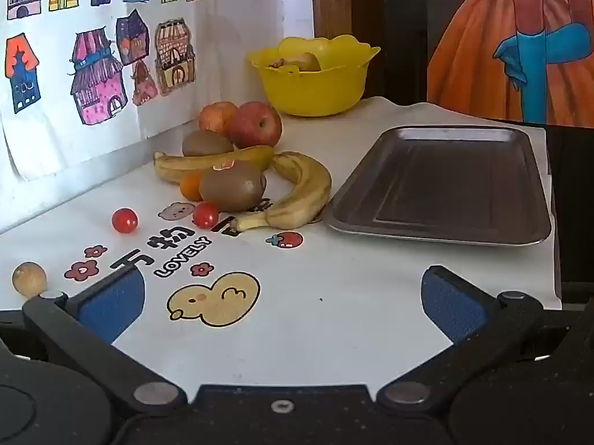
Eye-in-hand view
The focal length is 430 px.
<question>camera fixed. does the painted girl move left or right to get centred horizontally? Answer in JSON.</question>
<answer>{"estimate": "left"}</answer>
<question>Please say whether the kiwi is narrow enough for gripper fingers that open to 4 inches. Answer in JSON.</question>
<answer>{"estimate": true}</answer>
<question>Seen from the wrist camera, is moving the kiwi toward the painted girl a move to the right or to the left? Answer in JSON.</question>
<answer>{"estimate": "right"}</answer>
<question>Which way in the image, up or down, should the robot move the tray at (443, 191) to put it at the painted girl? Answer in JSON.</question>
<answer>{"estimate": "up"}</answer>
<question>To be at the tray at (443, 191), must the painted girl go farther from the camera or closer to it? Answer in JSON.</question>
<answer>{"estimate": "closer"}</answer>
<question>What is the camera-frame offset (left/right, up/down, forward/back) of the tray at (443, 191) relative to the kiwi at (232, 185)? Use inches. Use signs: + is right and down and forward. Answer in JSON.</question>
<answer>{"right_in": 8.7, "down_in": 0.3, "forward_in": 1.1}</answer>
